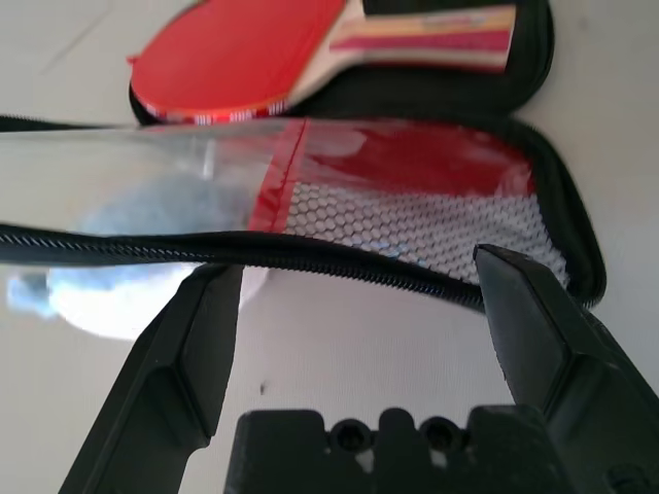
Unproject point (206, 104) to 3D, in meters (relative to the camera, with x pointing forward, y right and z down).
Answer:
(0.238, -0.072, -0.085)

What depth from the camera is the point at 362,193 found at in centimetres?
15.9

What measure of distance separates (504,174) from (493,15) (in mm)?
107

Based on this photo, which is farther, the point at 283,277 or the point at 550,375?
the point at 283,277

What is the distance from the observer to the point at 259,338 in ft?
0.554

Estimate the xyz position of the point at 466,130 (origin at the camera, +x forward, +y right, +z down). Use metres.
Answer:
(0.195, 0.066, -0.057)

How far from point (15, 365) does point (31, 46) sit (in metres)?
0.319

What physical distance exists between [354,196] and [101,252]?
90mm

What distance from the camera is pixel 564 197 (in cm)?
17.4

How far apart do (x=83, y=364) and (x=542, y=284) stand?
0.198 meters

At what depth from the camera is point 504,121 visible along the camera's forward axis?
19.5 cm

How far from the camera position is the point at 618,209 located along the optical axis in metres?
0.171

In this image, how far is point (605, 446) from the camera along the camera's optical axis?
7.3 centimetres

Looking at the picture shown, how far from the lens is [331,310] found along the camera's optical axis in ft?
0.555

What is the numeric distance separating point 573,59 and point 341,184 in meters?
0.158

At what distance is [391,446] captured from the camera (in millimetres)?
60

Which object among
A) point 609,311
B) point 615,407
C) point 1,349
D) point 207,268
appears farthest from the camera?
point 1,349

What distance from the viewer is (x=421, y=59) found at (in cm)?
22.4

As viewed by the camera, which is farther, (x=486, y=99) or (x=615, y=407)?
(x=486, y=99)

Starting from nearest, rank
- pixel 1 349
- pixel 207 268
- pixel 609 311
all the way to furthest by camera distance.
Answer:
pixel 207 268
pixel 609 311
pixel 1 349

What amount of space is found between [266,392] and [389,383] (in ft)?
0.157

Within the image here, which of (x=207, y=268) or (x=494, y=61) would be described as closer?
(x=207, y=268)

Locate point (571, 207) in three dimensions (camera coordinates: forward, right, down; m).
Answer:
(0.172, 0.103, -0.018)
